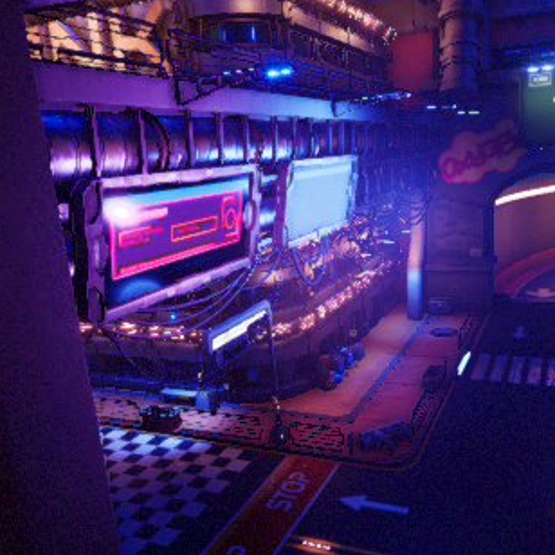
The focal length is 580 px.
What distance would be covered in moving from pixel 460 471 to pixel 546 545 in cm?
542

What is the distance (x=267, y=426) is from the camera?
1194 inches

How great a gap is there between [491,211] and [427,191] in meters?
6.02

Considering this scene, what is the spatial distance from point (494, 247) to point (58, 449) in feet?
169

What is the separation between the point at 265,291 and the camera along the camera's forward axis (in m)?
32.8

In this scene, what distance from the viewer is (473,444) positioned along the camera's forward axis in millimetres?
26623

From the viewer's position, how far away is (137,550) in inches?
852

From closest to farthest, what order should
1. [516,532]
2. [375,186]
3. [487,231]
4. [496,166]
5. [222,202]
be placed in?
[222,202] < [516,532] < [375,186] < [496,166] < [487,231]

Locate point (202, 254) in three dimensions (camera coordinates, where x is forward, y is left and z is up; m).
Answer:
(16.00, 1.99, 0.58)

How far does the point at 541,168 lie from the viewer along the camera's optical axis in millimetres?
45414

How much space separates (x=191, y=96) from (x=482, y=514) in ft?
59.6

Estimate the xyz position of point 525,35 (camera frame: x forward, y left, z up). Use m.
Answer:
(43.59, -18.98, 18.32)

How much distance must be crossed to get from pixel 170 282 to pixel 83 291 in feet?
9.94

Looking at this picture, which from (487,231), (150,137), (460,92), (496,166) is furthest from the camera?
(487,231)

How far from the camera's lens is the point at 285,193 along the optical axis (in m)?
19.6

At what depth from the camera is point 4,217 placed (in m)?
9.22

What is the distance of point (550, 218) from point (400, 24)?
30.7 m

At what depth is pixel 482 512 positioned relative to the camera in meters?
21.5

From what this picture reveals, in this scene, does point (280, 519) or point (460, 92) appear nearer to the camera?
point (280, 519)

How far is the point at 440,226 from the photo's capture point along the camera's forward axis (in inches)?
1871

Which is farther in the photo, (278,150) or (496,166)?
(496,166)

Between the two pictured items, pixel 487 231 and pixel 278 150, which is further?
pixel 487 231

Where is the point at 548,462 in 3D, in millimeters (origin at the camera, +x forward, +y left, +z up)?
(24424, -12045, -8196)
